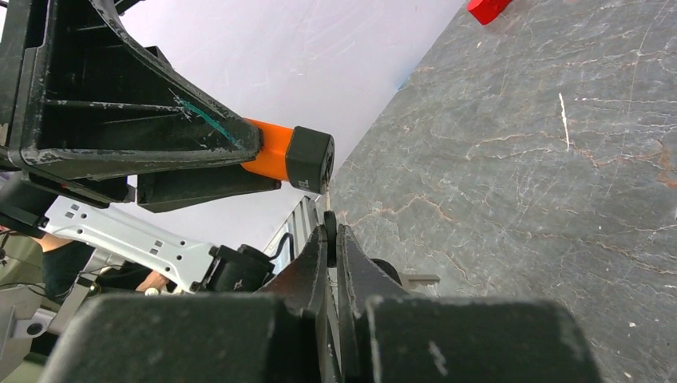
Is the point at (370,68) more in the foreground than the point at (603,342)?
1) No
2) Yes
-> 1
Where along the depth axis is the point at (400,21), counting from the camera?
1) 649 mm
2) 6284 mm
3) 1383 mm
4) 2948 mm
-> 1
At what distance from the camera does the point at (492,81) appear?
1) 403 mm
2) 661 mm
-> 1
Farther one, the point at (444,92) or the point at (121,181)?
1) the point at (444,92)
2) the point at (121,181)
-> 1
What's the z-distance of the point at (41,150) from the camera?
1) 256 mm
2) 121 mm
-> 2
distance from the point at (444,92) to the point at (41,150)?
1) 461 mm
2) 113 mm
3) 932 mm
4) 228 mm
-> 1
